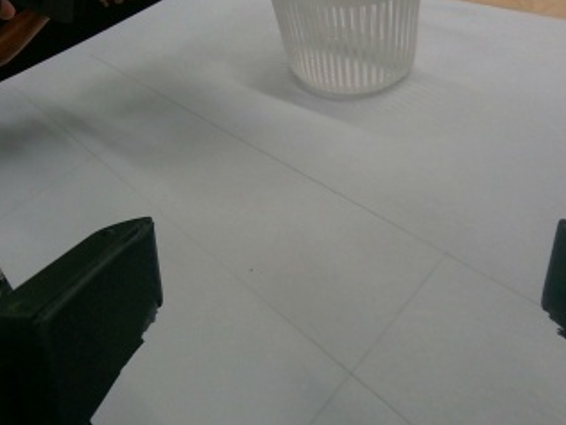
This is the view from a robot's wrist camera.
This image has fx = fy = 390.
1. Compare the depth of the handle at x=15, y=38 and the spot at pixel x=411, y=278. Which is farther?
Of the handle at x=15, y=38 and the spot at pixel x=411, y=278, the more distant from the viewpoint is the handle at x=15, y=38.
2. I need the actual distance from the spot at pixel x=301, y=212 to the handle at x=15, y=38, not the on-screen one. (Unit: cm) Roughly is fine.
The spot at pixel x=301, y=212 and the handle at x=15, y=38 sit about 27 cm from each other.
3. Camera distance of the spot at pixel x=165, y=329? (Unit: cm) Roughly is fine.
The z-distance from the camera to the spot at pixel x=165, y=329 is 24 cm.
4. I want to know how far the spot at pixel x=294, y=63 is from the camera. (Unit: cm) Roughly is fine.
The scene depth at the spot at pixel x=294, y=63 is 35 cm.
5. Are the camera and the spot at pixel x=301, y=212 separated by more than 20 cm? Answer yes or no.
yes
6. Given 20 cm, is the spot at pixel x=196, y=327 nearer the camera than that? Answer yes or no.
no
